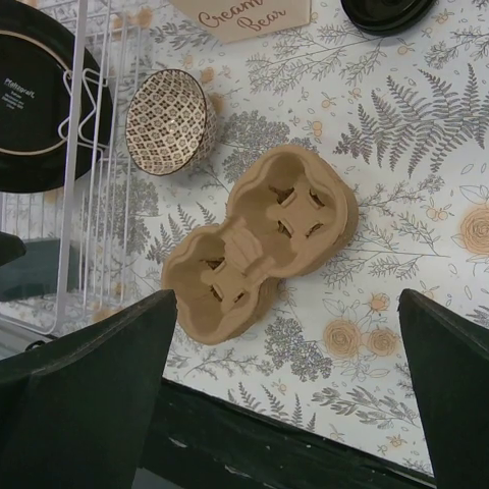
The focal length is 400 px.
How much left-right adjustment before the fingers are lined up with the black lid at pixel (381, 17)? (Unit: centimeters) It comes to 8.7 centimeters to the right.
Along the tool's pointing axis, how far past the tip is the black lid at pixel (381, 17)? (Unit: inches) The black lid at pixel (381, 17): 13.0 inches.
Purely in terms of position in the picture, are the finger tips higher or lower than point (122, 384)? The finger tips are higher in the picture.
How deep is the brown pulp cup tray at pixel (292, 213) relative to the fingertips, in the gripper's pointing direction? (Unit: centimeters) Roughly 20.0 centimeters ahead of the tips.
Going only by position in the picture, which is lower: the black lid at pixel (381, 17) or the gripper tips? In the picture, the gripper tips appear lower than the black lid at pixel (381, 17).
